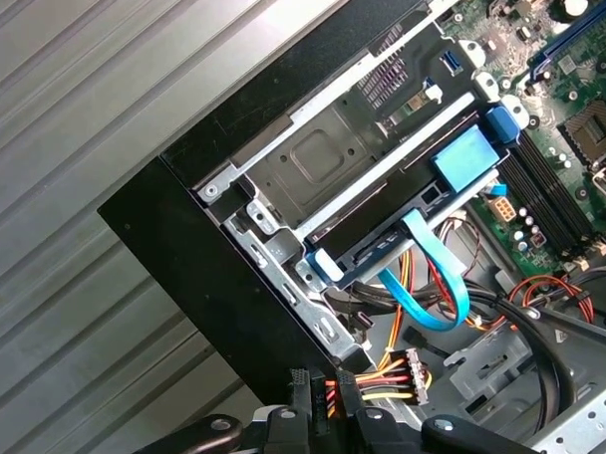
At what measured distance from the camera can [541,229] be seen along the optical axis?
0.326 m

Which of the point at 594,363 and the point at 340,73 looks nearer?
the point at 340,73

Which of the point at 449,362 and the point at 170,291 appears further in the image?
the point at 449,362

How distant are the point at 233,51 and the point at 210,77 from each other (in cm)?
2.9

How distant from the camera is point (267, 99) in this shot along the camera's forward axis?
162 mm

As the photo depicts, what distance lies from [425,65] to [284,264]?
0.425 ft

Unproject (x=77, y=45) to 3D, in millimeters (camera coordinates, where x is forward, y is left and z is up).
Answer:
(323, 186, 150)

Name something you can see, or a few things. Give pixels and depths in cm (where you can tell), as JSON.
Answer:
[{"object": "disk", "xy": [380, 237], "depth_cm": 18.9}, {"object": "yellow-red power wires", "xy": [384, 375]}]

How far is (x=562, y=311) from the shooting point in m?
0.333

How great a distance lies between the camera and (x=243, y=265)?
6.50 inches

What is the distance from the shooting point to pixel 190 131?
0.527 feet

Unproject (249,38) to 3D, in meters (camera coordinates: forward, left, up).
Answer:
(0.331, 0.045, 0.158)

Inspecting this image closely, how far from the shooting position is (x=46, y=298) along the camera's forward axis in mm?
333

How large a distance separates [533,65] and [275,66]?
0.876 feet

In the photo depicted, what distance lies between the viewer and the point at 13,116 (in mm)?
324

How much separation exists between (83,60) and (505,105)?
0.320 meters

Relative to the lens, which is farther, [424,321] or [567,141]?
[567,141]

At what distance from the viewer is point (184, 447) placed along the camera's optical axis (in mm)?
89
